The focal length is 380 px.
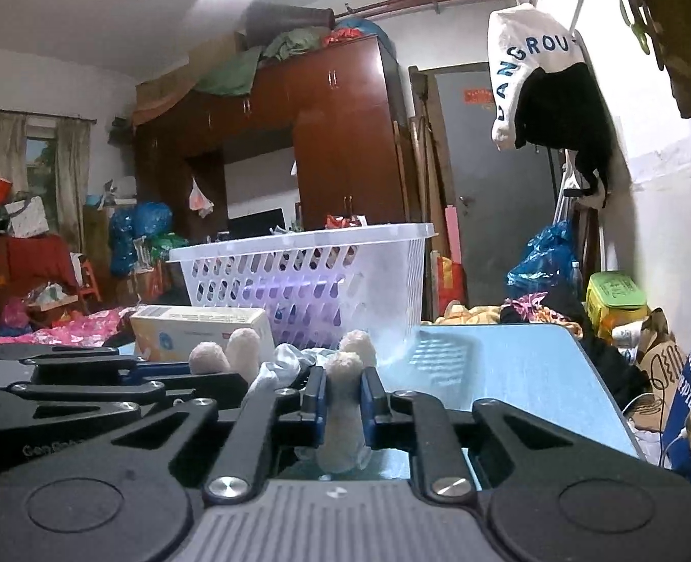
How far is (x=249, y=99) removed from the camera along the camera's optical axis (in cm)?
279.7

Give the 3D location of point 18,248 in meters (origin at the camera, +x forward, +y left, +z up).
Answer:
(2.155, 2.551, 0.265)

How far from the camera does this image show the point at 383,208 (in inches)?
100.25

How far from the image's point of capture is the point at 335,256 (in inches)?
12.98

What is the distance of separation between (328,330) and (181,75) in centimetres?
370.2

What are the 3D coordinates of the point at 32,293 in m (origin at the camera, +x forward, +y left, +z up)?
(2.231, 2.438, -0.083)

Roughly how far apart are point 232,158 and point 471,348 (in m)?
3.412

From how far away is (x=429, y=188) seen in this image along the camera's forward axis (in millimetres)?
2730

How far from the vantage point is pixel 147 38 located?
293.1 centimetres

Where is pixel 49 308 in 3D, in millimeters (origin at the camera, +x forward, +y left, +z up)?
(2210, 2208, -195)

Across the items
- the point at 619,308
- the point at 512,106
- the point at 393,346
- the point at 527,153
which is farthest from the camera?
the point at 527,153

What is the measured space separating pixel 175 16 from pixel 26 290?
9.140ft

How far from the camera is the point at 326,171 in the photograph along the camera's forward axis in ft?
8.724

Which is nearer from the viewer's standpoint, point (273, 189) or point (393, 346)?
point (393, 346)

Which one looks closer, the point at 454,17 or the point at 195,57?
the point at 454,17

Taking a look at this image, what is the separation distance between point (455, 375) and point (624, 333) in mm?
876

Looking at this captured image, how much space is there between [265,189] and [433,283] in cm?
177.0

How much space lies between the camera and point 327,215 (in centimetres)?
270.9

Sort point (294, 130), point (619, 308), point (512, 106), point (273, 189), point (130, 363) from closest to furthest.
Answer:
point (130, 363), point (619, 308), point (512, 106), point (294, 130), point (273, 189)

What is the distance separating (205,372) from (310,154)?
269.9cm

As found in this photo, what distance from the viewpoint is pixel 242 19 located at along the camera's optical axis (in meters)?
2.971

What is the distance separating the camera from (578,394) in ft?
0.754

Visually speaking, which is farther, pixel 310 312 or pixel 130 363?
pixel 310 312
